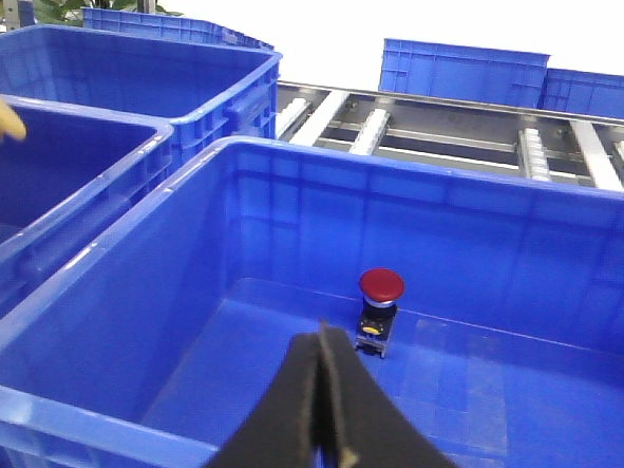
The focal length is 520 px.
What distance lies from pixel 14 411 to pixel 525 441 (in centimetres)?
33.2

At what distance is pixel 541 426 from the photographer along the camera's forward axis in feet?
1.281

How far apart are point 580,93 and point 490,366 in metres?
0.972

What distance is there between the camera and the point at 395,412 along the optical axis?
0.266ft

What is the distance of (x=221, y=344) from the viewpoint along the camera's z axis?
45.0 cm

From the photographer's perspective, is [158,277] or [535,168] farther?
[535,168]

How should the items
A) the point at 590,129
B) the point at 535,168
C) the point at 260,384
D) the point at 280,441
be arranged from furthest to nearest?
the point at 590,129, the point at 535,168, the point at 260,384, the point at 280,441

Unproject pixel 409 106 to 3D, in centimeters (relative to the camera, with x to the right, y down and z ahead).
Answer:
(20.9, -27.5, 110.9)

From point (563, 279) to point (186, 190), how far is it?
0.313m

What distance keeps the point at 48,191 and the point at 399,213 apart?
365mm

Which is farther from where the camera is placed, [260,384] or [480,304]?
[480,304]

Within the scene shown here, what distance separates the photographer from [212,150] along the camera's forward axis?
437 millimetres

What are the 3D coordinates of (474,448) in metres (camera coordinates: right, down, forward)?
(0.117, 0.154, 0.374)

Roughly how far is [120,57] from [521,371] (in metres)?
0.716

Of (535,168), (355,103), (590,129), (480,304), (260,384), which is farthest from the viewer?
(355,103)

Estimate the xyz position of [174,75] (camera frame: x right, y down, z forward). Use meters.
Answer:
(-0.209, -0.241, 0.791)

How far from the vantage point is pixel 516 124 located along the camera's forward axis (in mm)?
1052

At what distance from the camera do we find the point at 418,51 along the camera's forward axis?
3.544ft

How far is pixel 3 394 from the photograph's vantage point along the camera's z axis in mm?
219

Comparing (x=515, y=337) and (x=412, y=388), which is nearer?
(x=412, y=388)

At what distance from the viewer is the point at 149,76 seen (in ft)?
2.647

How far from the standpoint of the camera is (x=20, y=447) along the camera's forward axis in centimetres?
22.6

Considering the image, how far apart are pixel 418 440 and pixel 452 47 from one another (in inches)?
43.41
